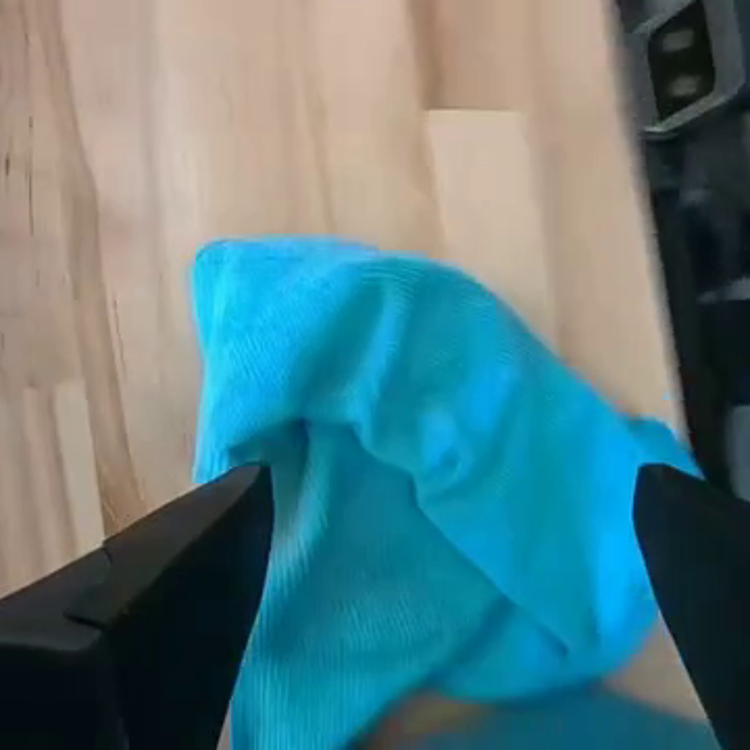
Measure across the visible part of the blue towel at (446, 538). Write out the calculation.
True size ≈ 15.1 cm
Opposite edges: (441, 266), (450, 695)
Size in the image = sqrt((450 - 441)^2 + (695 - 266)^2) = 429 px
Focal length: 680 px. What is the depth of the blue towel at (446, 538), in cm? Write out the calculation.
Depth = focal length * true size / size in the image = 680 * 15.1 / 429 = 23.9 cm
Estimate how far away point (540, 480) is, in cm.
24.4
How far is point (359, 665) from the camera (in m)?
0.225
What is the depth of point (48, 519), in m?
0.210
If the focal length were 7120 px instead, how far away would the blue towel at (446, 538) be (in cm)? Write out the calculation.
Depth = focal length * true size / size in the image = 7120 * 15.1 / 429 = 250.6 cm
